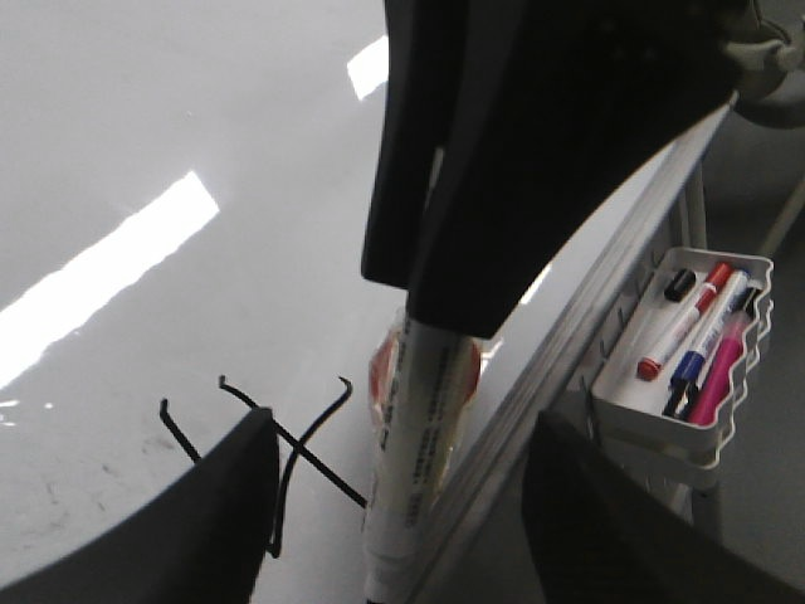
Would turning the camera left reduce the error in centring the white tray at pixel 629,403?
No
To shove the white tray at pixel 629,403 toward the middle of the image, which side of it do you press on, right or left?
Right
